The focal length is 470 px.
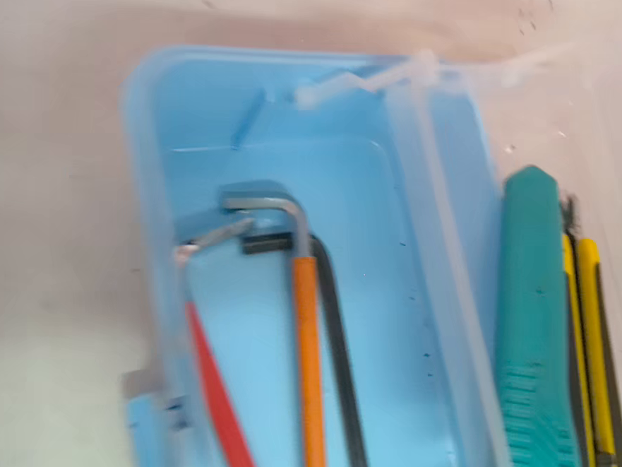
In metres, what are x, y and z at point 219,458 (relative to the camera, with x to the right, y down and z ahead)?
(-0.040, 0.094, 0.211)

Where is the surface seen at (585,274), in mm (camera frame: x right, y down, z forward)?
(128, 18, 209)

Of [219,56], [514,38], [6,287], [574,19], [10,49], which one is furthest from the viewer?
[574,19]

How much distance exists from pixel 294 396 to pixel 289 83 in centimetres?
13.7

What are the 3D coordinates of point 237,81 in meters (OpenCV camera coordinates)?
(-0.028, -0.055, 0.193)

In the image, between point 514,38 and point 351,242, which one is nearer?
point 351,242

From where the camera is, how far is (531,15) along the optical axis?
0.37 m

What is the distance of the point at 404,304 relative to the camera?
267mm

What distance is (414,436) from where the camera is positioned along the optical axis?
0.830 feet

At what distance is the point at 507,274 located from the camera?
7.76 inches

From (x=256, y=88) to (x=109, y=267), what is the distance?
0.10 metres

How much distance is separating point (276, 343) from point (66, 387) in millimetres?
90

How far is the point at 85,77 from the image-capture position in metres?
0.23

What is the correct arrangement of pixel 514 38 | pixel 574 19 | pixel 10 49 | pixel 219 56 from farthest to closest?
pixel 574 19 > pixel 514 38 > pixel 10 49 > pixel 219 56

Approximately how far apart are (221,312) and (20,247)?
0.09m

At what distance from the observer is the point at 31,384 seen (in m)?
0.20

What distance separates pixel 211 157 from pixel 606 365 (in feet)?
0.68

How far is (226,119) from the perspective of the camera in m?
0.22

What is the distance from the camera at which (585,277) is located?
20.9cm

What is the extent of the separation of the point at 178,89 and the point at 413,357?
0.579 ft

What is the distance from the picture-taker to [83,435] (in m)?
0.20

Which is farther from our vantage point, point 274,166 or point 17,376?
point 274,166
